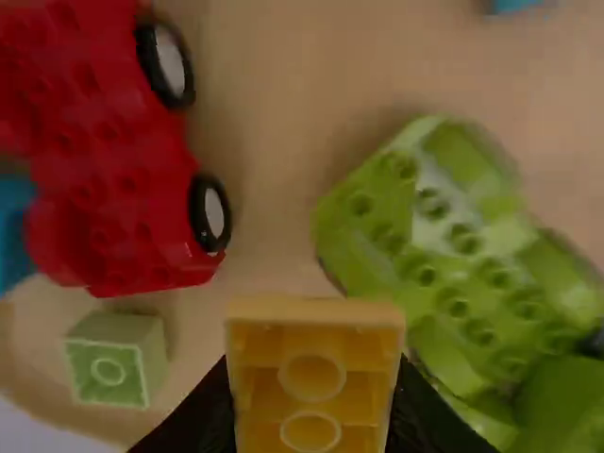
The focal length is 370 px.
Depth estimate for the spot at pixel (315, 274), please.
Approx. 5.7 inches.

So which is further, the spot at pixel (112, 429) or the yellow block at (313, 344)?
The spot at pixel (112, 429).

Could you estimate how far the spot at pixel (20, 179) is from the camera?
Approx. 4.7 inches.

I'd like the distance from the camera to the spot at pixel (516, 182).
Approx. 4.9 inches.

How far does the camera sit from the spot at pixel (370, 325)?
Approx. 2.6 inches.

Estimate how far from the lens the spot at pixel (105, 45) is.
Approx. 3.9 inches.

